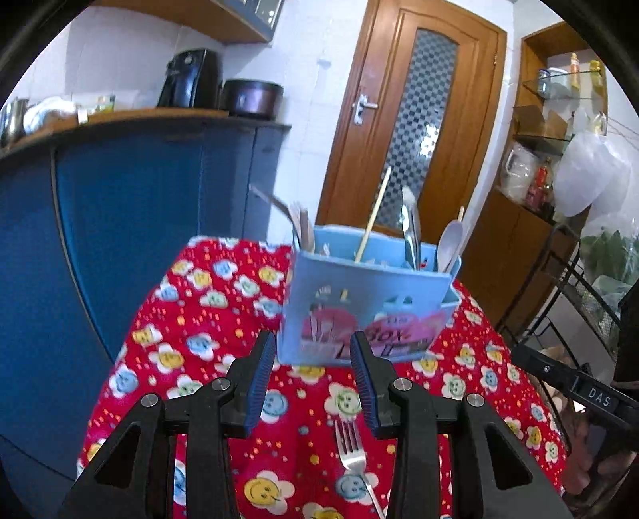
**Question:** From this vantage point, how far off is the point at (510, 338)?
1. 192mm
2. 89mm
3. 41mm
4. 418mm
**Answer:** 4.

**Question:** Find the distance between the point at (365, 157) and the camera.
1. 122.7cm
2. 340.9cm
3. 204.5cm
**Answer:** 1.

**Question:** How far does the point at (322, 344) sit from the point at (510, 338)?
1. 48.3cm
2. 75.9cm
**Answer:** 1.

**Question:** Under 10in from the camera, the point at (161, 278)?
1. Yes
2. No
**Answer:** 2.

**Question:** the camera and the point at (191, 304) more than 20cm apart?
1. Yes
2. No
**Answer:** 1.

